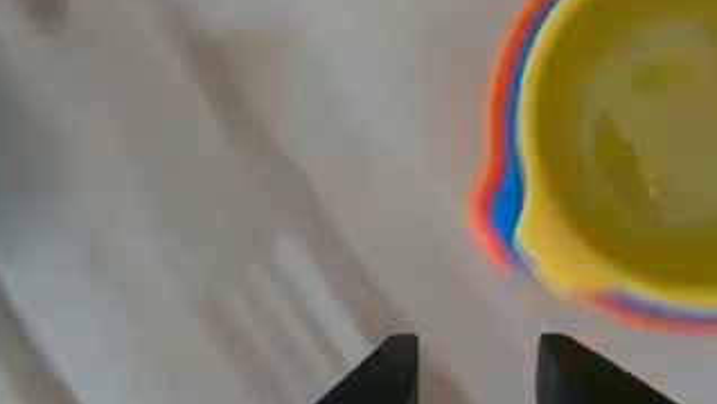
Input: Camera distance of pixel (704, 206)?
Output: 154 mm
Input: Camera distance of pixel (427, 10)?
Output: 205 mm
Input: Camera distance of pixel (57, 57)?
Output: 228 mm
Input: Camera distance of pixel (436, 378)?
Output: 206 mm
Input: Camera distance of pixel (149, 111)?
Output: 223 mm
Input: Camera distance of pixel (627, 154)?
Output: 157 mm
